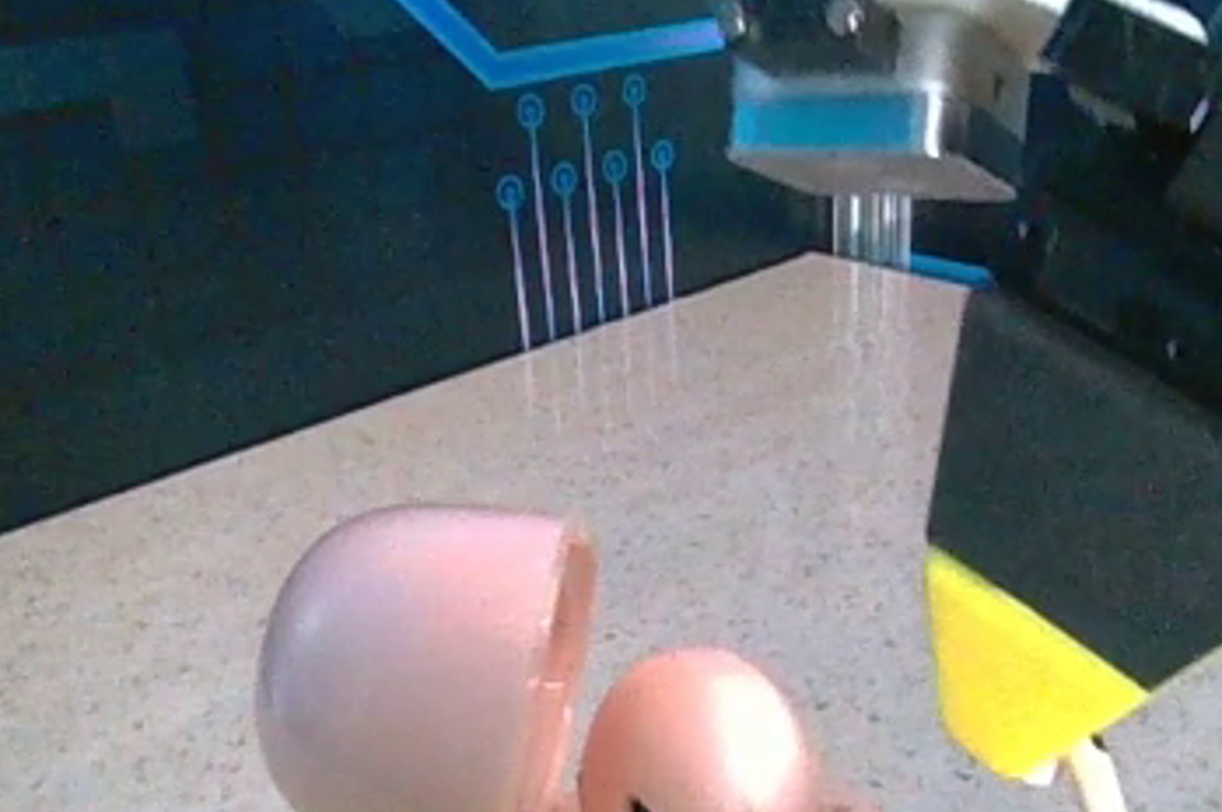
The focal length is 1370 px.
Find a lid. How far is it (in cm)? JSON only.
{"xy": [428, 628], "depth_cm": 6.6}
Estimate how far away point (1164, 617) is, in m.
0.171
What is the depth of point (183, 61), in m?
0.569
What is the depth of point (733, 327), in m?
0.759
